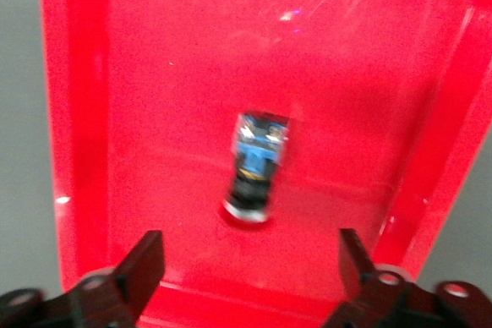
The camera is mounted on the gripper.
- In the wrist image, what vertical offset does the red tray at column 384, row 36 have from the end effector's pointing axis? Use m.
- up: 0.116 metres
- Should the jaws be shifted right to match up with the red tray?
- yes
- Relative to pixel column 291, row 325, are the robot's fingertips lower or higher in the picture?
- higher
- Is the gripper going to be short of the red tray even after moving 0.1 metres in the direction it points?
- no
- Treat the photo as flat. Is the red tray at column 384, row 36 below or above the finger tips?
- above
